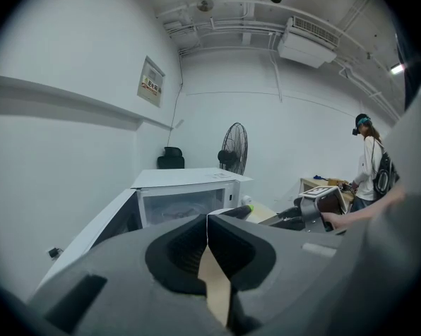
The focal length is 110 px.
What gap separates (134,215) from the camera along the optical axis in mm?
224

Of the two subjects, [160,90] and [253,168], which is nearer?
[160,90]

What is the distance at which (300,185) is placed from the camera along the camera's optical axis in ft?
5.194

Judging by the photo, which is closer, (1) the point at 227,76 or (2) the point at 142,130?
(2) the point at 142,130

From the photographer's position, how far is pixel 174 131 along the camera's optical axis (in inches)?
67.02

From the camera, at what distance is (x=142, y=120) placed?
1052mm

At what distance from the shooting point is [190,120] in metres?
1.687

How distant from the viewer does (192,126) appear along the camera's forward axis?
1.695m

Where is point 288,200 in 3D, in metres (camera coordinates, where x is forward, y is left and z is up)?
(1.647, -1.392, -0.585)

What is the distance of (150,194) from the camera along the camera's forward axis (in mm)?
277

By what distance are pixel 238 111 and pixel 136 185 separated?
1744 mm

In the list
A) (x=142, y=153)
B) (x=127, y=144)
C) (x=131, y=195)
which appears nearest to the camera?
(x=131, y=195)

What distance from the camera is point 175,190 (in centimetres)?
31.0

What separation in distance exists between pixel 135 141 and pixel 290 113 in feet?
7.707

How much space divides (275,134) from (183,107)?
1609 mm

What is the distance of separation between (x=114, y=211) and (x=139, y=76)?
4.435 ft

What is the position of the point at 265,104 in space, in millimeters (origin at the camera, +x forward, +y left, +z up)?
(1476, -917, 1036)
